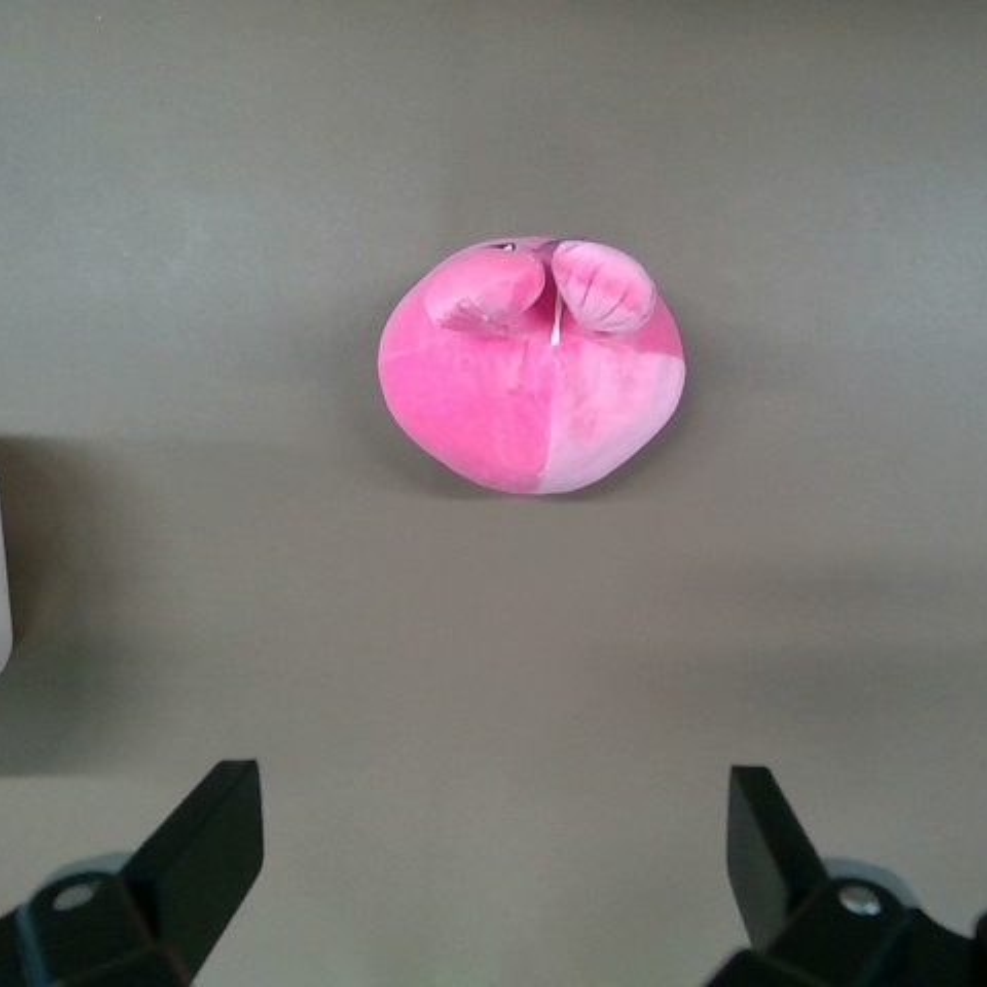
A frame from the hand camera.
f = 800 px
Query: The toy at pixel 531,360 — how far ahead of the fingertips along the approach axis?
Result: 0.274 m more.
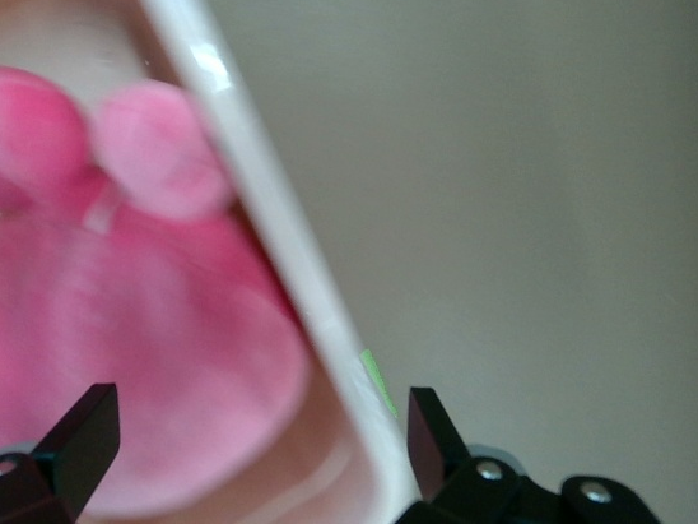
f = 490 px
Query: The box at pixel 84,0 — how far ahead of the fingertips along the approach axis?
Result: 0.136 m more.
